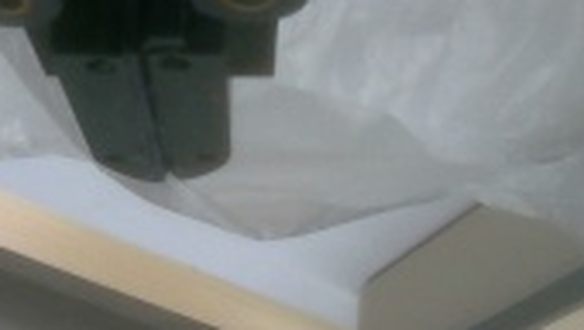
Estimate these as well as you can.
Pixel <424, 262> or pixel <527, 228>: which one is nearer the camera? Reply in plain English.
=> The nearer one is pixel <527, 228>.
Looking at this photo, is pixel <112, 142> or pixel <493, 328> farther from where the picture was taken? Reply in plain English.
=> Pixel <493, 328> is the more distant one.
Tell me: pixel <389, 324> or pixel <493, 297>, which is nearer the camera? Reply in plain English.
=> The closer one is pixel <493, 297>.
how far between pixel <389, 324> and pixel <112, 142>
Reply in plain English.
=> 33.9cm
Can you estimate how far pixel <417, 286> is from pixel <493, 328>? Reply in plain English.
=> Looks like 7.5cm.
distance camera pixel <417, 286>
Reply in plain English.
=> It's roughly 41.4cm from the lens.
